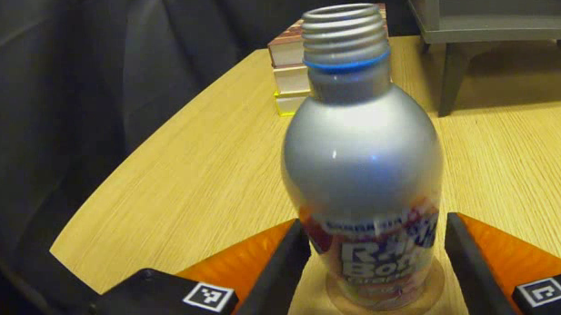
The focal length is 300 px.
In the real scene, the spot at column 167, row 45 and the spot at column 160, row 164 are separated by 64 cm, point to point.
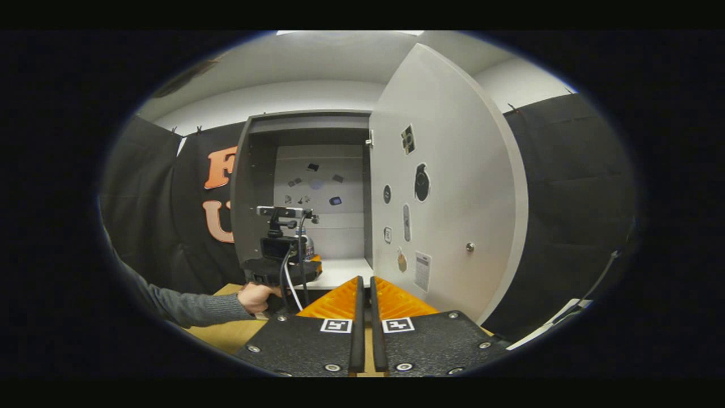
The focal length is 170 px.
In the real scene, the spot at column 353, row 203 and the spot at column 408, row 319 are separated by 72 cm, point to point.
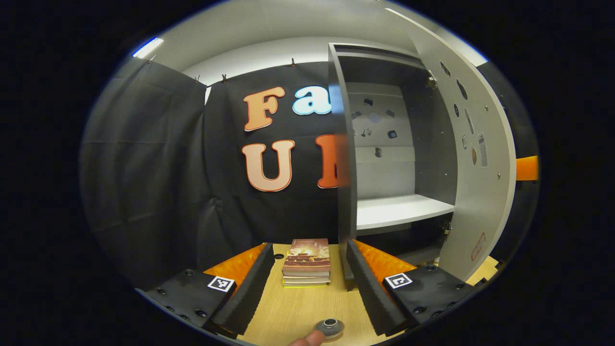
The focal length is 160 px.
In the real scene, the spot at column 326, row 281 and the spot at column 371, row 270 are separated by 55 cm, point to point.
